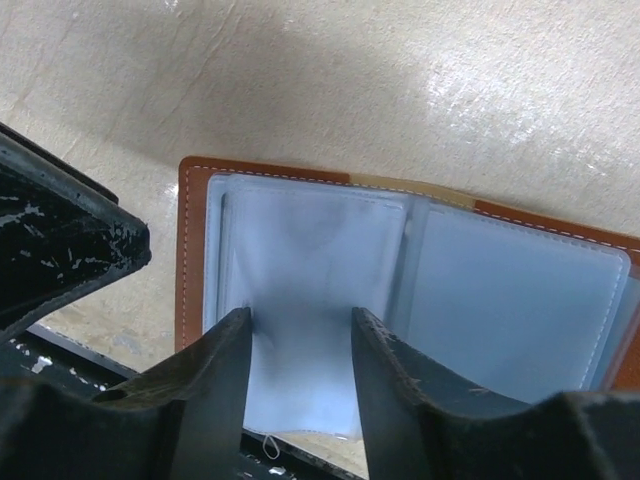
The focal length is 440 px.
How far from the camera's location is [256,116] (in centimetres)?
14.4

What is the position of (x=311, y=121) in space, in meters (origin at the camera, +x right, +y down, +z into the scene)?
(-0.003, -0.039, 0.143)

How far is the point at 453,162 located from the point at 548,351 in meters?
0.069

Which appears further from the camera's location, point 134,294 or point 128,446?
point 134,294

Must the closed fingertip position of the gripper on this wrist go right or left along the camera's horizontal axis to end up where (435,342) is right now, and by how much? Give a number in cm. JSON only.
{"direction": "right", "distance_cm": 4.5}

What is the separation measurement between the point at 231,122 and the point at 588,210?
0.119m

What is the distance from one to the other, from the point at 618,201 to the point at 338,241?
8.9 cm

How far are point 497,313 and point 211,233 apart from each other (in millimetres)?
100

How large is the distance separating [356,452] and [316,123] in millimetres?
131

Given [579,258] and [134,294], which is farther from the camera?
[134,294]

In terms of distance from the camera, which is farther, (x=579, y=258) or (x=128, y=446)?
(x=579, y=258)

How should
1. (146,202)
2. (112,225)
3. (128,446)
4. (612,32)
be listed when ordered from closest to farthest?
(128,446)
(112,225)
(612,32)
(146,202)

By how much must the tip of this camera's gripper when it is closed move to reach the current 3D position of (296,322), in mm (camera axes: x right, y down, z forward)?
(-2, 1, 5)

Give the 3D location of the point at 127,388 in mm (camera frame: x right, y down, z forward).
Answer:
(-34, 26, 75)

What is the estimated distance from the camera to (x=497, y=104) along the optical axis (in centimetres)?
13.5

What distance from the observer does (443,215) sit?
140 mm

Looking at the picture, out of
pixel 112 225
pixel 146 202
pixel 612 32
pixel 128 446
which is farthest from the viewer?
pixel 146 202

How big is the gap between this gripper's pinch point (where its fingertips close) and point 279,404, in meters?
0.038

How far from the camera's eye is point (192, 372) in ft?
0.277

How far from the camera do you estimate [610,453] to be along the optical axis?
31mm

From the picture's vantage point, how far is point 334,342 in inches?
6.04

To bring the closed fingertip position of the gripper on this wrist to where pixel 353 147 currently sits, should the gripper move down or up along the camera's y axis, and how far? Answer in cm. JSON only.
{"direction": "up", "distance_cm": 5.9}

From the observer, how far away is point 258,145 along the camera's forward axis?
0.147 meters

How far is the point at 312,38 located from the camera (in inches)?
5.34

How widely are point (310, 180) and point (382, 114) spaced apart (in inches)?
1.23

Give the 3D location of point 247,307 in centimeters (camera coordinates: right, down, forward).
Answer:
(-2.4, 2.2, 14.4)

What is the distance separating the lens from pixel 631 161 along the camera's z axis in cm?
13.5
